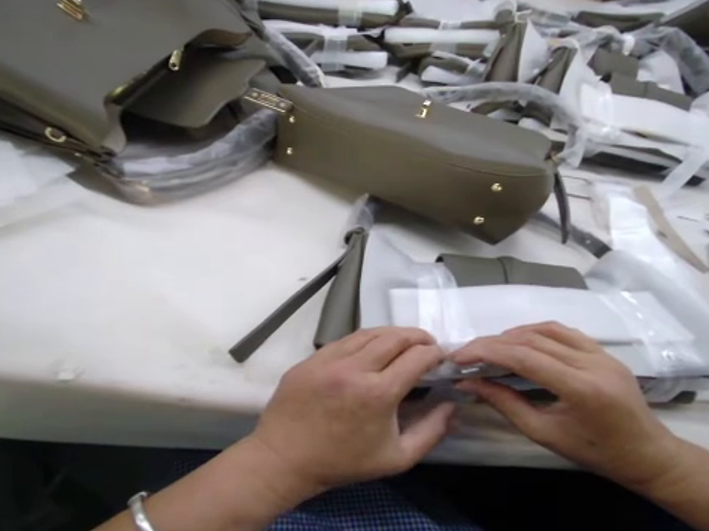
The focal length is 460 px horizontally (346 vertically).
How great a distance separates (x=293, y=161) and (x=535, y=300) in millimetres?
311

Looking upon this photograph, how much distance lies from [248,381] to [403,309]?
0.439 ft

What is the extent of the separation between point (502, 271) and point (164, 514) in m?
0.318

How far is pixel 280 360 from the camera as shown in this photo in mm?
355

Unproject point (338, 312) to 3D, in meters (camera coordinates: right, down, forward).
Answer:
(-0.012, 0.048, 0.355)

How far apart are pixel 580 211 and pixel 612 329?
28.6 centimetres

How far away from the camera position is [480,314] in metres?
0.356

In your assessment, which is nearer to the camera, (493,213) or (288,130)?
(493,213)

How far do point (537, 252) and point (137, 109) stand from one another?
456mm

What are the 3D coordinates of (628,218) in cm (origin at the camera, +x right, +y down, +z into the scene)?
(32.2, -7.3, 54.3)

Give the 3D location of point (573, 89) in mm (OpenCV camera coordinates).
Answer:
(279, -296, 582)

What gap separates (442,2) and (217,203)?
3.472ft

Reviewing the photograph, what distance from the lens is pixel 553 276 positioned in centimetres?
40.4

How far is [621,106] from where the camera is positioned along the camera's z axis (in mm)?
601

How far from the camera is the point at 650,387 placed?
34.8 centimetres

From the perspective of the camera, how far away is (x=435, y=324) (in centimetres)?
35.1

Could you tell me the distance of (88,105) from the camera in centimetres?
37.0

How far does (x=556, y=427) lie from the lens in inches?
10.97

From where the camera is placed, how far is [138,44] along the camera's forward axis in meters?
0.397
